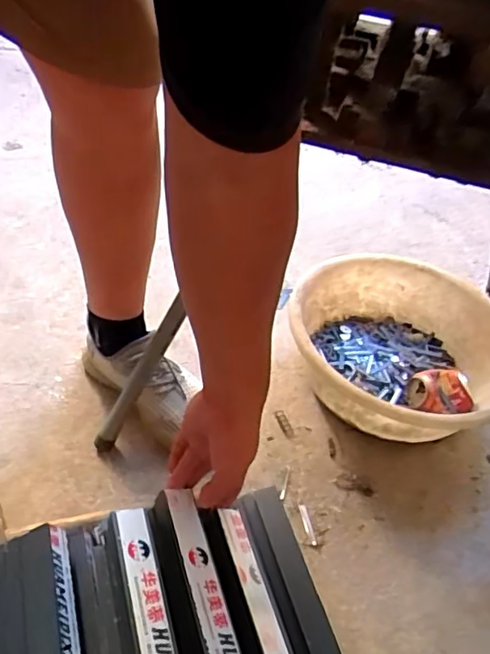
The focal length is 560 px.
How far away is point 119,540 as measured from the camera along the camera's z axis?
576 millimetres

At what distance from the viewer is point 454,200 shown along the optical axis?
1507mm

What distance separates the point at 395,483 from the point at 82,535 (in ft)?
1.551

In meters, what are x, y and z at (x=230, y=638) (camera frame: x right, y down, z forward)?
(-0.014, 0.311, 0.542)

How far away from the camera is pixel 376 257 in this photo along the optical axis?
1062 mm

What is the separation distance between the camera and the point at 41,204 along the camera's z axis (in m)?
1.270

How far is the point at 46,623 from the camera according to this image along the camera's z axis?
0.537m

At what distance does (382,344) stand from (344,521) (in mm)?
357

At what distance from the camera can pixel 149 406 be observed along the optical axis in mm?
822

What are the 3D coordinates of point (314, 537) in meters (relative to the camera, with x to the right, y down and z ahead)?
(0.095, 0.293, 0.767)

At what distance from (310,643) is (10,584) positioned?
33.6cm

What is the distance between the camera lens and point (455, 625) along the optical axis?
71.6cm

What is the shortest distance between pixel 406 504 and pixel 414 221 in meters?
0.782

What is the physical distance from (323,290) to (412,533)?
17.14 inches

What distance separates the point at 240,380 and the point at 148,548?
21.3cm

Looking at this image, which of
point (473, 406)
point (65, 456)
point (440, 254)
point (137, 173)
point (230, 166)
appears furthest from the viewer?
point (440, 254)

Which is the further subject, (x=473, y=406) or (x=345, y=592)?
(x=473, y=406)

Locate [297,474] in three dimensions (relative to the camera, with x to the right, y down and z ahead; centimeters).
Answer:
(8.0, 22.3, 84.1)

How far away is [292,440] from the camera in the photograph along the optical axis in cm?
88.5

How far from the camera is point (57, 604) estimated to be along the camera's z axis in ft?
1.825

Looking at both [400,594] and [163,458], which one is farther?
[163,458]

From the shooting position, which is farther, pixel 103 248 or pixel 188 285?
pixel 103 248

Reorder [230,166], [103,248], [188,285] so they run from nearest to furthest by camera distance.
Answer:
[230,166] → [188,285] → [103,248]
